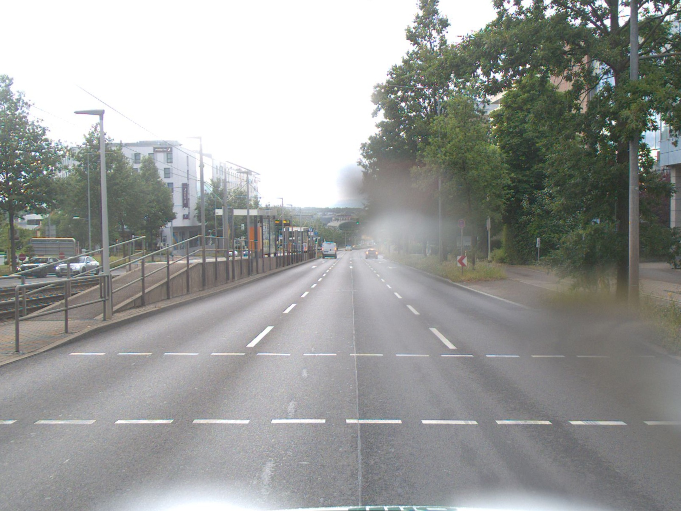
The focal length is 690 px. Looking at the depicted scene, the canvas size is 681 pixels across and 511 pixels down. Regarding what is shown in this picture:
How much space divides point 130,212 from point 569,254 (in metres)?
70.7

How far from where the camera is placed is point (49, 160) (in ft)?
179

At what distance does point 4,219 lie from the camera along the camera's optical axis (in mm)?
55389

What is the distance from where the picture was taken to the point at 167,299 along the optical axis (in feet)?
64.4

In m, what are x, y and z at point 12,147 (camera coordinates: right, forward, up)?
(-25.94, 55.41, 8.12)

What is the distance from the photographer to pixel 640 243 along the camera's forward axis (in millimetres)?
13487

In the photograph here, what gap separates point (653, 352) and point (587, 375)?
2.72 meters

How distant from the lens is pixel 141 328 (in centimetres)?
1382

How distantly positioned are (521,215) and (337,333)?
3777cm

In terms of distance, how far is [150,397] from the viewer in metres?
7.39

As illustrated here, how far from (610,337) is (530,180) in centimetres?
3685

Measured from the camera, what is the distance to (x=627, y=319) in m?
12.7

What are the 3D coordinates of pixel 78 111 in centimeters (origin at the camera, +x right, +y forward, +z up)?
(-536, 1426, 281)

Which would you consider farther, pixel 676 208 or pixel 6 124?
pixel 6 124

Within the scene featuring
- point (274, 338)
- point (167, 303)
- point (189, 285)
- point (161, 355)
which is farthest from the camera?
point (189, 285)

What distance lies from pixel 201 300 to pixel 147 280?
177 cm

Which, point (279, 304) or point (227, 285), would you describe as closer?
point (279, 304)

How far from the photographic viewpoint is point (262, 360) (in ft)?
31.9

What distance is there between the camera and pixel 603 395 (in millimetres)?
7475

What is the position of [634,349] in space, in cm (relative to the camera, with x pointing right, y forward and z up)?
(476, 1096, -145)

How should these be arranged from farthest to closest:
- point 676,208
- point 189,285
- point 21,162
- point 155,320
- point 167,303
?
point 21,162, point 676,208, point 189,285, point 167,303, point 155,320

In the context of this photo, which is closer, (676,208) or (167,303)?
(167,303)

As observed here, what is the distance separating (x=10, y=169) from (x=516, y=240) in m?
36.9
